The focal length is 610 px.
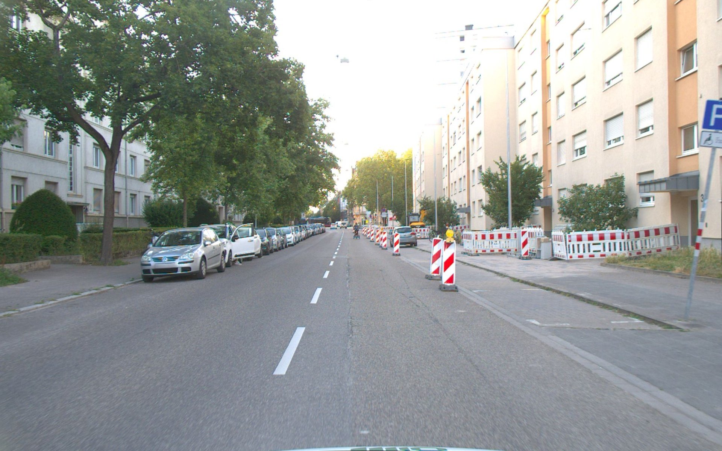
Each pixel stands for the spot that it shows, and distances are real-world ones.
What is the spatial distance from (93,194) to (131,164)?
28.9 feet

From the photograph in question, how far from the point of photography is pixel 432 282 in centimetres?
1710

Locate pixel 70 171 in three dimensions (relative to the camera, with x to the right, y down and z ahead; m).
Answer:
(-19.22, -3.12, 39.34)

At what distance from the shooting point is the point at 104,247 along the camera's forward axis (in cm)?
2614

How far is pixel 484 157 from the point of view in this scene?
49682mm

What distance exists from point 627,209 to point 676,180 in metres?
5.11

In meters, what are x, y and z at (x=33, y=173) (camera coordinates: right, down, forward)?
(-18.63, -2.58, 33.92)

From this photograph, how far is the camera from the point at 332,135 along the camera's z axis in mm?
74127

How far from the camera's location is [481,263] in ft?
77.4

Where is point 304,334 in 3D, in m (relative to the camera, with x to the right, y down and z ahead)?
(-0.89, 1.54, 8.68)

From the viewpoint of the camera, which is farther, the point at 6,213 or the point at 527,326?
the point at 6,213

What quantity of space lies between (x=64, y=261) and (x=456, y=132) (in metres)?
51.3

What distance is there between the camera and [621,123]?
2803 cm

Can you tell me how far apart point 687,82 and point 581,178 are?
11.5 metres

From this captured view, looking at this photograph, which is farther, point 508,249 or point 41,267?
point 508,249

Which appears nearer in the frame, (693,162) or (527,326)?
(527,326)

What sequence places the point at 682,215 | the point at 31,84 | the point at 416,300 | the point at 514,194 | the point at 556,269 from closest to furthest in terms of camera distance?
the point at 416,300 < the point at 556,269 < the point at 31,84 < the point at 682,215 < the point at 514,194

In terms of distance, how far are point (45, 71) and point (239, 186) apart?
91.7ft

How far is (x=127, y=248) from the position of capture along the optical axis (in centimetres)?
2922

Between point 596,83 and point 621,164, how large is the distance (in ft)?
17.0

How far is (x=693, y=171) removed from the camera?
21788 mm

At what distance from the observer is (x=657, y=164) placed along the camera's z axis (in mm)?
24022

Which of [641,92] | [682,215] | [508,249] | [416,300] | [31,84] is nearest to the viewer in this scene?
[416,300]
